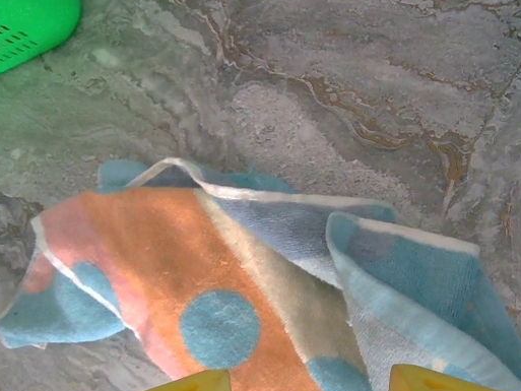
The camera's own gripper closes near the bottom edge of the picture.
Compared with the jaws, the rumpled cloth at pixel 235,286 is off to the left.
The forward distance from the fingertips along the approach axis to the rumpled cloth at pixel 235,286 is 12.2 cm.
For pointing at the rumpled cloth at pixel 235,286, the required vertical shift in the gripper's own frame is down.
